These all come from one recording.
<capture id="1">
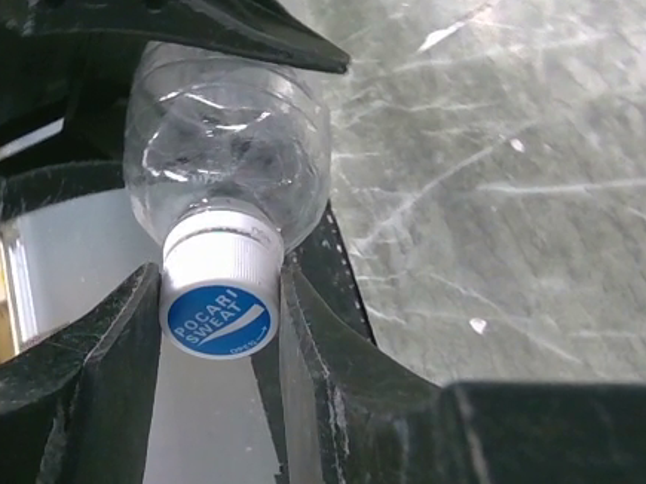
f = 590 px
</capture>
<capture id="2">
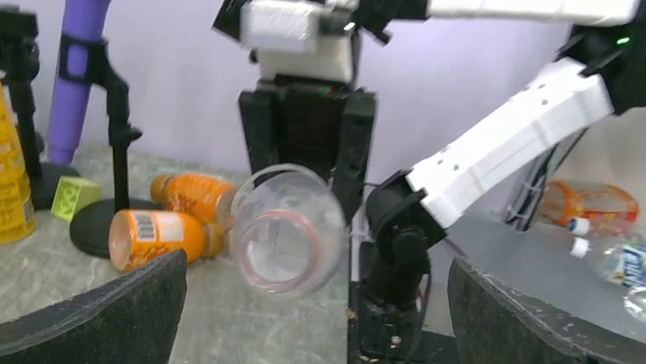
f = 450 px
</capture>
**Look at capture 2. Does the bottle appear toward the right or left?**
left

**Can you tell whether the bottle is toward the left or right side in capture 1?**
left

